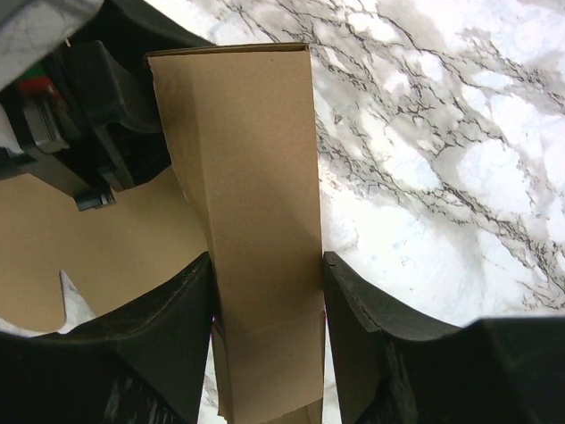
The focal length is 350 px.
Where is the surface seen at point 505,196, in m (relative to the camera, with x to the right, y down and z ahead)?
(0.161, -0.011, 0.250)

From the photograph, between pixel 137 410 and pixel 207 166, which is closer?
pixel 137 410

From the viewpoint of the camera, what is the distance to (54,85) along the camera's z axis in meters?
0.09

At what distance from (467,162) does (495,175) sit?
0.079 feet

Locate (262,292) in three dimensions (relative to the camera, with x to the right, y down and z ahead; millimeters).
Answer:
(-7, 31, 134)

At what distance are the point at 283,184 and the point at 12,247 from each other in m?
0.21

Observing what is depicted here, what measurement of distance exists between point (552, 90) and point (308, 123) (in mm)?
214

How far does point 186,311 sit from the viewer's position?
10.0cm

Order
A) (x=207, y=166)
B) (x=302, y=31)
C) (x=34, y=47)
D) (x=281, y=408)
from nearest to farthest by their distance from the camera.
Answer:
(x=34, y=47), (x=207, y=166), (x=281, y=408), (x=302, y=31)

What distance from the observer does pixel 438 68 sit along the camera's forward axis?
0.770 feet

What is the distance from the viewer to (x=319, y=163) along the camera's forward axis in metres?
0.24

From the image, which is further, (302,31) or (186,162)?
(302,31)

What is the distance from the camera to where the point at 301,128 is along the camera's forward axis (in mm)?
134

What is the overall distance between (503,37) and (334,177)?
0.486ft

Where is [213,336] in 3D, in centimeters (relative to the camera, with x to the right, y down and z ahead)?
(-2.8, 5.1, 14.4)

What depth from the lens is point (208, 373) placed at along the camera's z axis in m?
0.26

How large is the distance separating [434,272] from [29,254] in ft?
0.92

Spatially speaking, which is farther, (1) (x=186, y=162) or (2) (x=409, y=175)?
(2) (x=409, y=175)

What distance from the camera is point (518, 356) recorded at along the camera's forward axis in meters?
0.03

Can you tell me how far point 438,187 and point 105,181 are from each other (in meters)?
0.21

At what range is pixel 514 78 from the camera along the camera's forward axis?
9.38 inches

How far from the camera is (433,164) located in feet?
0.80

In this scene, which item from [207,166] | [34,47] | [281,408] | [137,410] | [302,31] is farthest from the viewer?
[302,31]
